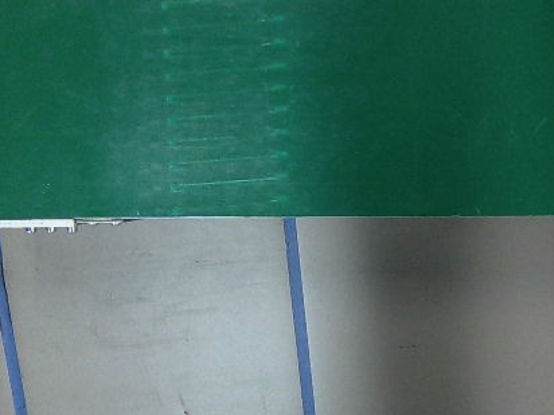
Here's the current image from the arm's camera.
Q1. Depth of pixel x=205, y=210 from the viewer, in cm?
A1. 44.3

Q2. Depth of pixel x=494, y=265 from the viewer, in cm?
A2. 49.1

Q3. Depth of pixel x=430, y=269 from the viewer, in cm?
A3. 49.6

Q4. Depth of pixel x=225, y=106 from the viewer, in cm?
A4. 43.8

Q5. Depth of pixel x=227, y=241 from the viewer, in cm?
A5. 51.0

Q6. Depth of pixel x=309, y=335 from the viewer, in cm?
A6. 50.8

